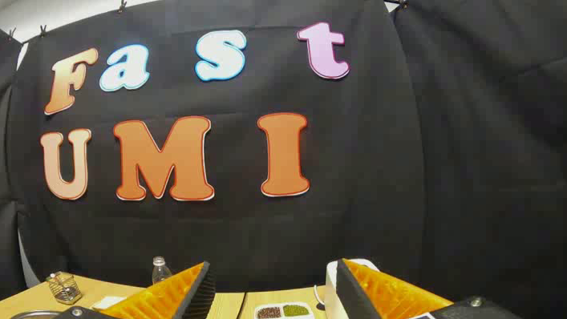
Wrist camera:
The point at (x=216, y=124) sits 83.6 cm from the camera.
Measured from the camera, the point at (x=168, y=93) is 82.2 cm away.
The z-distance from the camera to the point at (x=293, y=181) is 85.4 cm.
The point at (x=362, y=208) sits 86.8 cm from the camera.
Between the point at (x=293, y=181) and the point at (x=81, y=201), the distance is 81.4 cm.
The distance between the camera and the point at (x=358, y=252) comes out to 85.8 cm.
